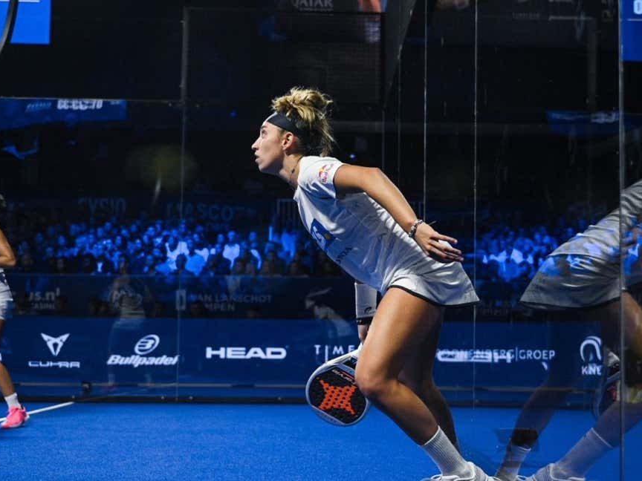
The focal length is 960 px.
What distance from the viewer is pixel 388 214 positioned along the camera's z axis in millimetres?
2830

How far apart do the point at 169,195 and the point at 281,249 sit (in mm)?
1018

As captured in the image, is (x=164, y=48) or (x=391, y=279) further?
(x=164, y=48)

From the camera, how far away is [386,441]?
5.07 m

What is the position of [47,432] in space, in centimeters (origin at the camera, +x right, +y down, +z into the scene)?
(-153, 108, 532)

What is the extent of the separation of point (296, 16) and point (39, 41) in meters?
2.00

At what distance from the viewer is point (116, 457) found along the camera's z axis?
4.24m

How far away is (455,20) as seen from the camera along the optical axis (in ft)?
12.7

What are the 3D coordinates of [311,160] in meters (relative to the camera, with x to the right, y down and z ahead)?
(-0.03, -0.23, 2.80)

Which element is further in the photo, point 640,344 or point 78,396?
point 78,396

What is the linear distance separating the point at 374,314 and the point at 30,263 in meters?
5.17

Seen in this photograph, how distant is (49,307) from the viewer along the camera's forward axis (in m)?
7.54

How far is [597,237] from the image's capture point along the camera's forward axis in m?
2.21

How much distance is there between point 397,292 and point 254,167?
5.37 meters

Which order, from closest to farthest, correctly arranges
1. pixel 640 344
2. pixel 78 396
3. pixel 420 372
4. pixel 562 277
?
1. pixel 640 344
2. pixel 562 277
3. pixel 420 372
4. pixel 78 396

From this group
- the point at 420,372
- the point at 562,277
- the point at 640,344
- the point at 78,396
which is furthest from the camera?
the point at 78,396

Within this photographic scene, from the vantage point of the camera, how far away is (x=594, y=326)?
2267 millimetres

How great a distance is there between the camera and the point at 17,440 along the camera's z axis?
4869 millimetres

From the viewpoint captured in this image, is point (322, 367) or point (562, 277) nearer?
point (562, 277)

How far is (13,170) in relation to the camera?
7.54m

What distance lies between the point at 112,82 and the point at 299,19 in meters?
1.59

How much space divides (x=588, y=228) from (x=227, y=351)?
18.5 feet

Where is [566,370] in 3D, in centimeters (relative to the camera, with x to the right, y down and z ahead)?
(64, 34, 254)
